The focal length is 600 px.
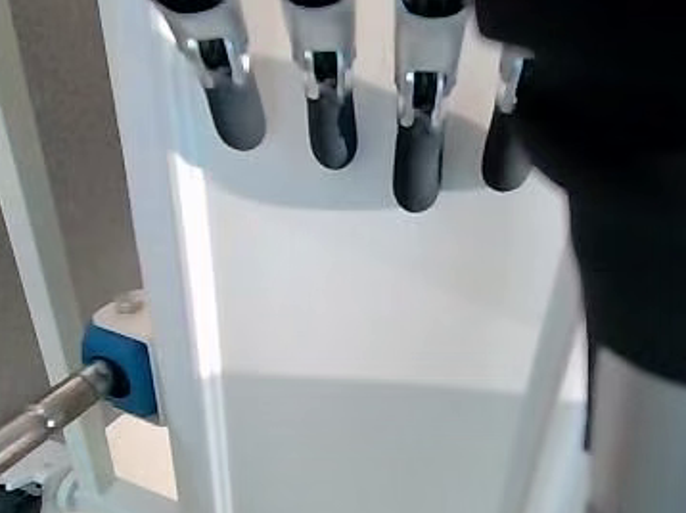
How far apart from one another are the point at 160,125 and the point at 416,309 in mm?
98

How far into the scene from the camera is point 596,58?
53mm

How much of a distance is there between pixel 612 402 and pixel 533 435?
12.3 centimetres

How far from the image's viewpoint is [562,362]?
0.553 ft

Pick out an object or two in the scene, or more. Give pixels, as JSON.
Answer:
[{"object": "crank shaft", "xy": [8, 443]}]

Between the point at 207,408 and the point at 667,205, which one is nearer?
the point at 667,205

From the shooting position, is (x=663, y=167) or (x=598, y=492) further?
(x=598, y=492)

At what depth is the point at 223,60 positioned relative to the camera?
150mm

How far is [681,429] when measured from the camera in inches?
2.39

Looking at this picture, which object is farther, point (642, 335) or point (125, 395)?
point (125, 395)

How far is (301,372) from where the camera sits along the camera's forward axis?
8.47 inches

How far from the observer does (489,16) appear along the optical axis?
0.063 meters

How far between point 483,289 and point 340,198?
0.051m

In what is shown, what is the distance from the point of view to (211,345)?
227 mm

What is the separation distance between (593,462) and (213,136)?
0.157m

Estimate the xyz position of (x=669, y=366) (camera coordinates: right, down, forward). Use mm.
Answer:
(34, 11, 58)

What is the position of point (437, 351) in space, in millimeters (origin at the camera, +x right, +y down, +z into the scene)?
(30, 30, 188)

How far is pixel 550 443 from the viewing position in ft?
0.583
